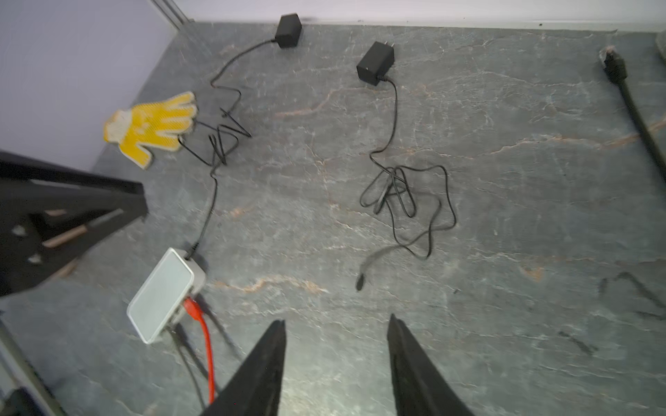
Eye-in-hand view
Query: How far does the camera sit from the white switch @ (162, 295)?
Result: 33 centimetres
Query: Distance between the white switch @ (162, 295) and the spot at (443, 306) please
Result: 37 centimetres
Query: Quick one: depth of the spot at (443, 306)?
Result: 25 centimetres
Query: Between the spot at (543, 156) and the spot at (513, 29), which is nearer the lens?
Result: The spot at (543, 156)
